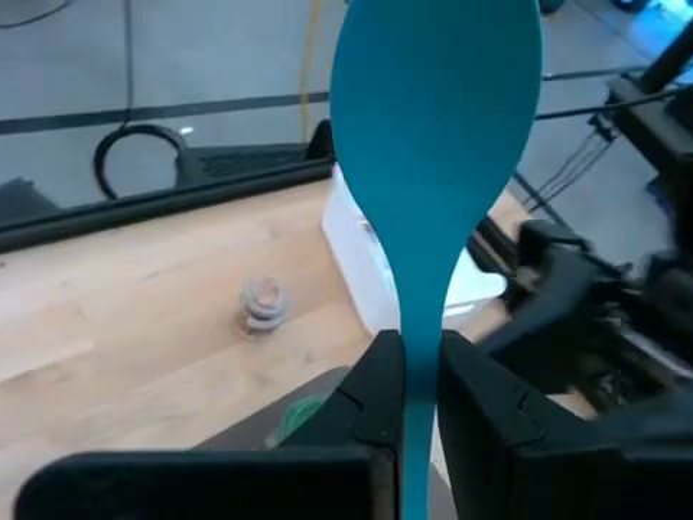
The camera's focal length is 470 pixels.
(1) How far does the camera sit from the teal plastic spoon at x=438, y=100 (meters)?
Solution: 0.082 m
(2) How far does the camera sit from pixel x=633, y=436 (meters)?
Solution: 0.118 m
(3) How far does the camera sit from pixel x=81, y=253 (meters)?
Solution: 0.428 m
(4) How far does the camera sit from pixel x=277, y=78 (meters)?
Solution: 2.260 m
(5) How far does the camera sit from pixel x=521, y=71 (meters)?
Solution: 0.079 m
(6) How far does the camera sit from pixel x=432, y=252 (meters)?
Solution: 0.088 m
